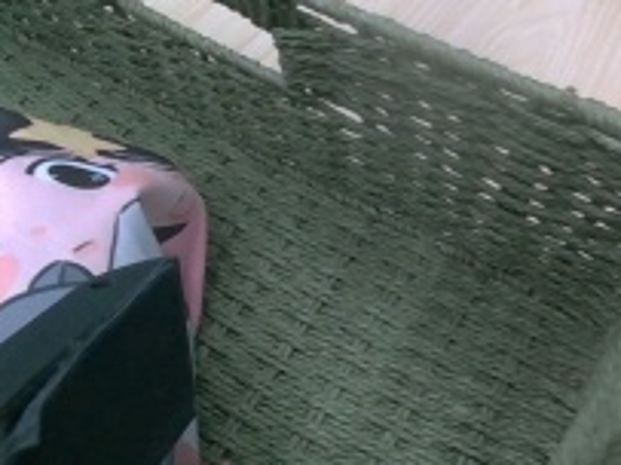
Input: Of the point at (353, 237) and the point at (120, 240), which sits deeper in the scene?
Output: The point at (353, 237).
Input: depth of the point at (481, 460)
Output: 23.7 centimeters.
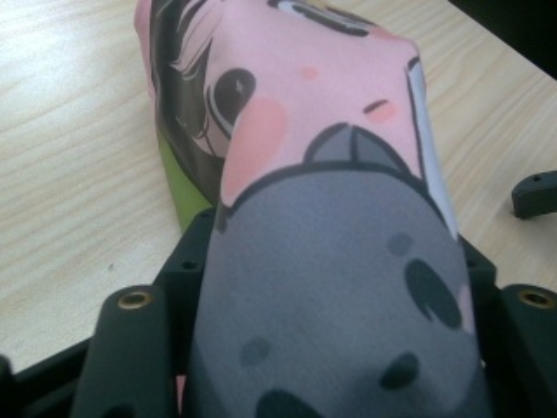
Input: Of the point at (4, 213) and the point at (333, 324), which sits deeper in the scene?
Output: The point at (4, 213).
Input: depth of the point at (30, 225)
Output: 13.1 centimeters.
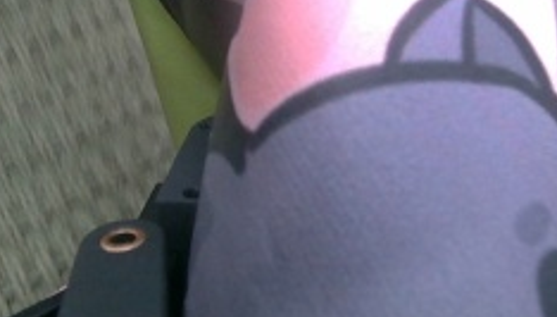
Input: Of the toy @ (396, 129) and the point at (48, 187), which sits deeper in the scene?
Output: The point at (48, 187).
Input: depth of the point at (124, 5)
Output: 26.4 centimeters.
